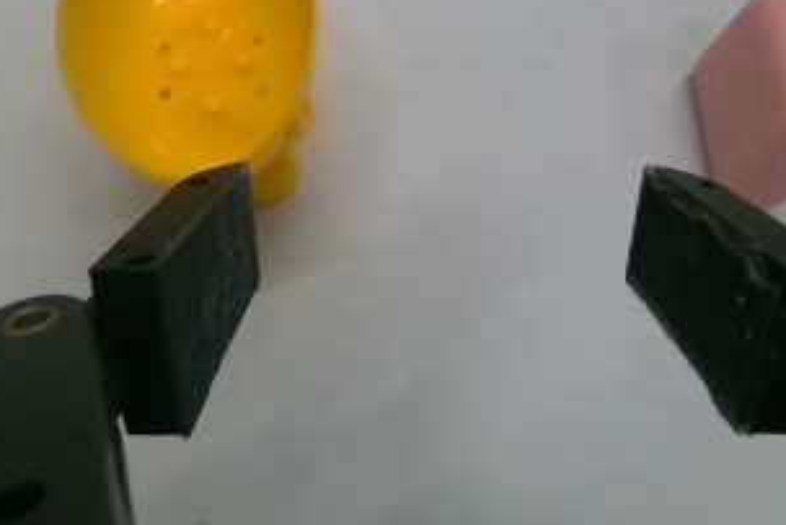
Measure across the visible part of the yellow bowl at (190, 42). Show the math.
Physical size ≈ 7.2 cm
Opposite edges: (58, 55), (311, 55)
Apparent size = 311 − 58 = 253 px
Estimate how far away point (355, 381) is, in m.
0.179
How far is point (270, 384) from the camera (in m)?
0.175
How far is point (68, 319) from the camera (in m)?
0.071
